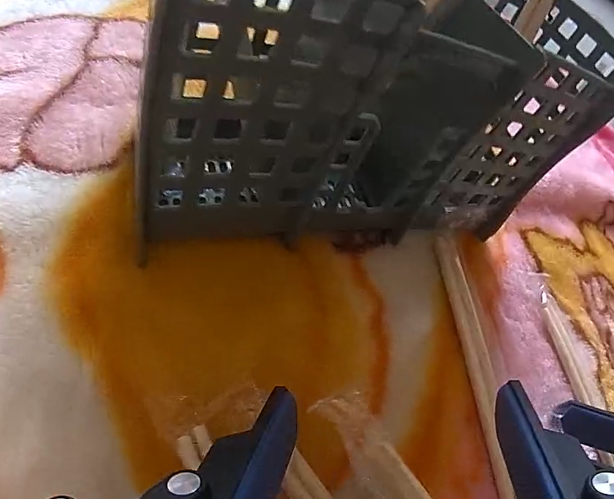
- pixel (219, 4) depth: 89 millimeters.
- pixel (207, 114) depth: 116 millimeters.
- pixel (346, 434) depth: 138 millimeters.
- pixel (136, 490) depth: 108 millimeters.
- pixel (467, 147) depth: 157 millimeters.
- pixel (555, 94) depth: 143 millimeters.
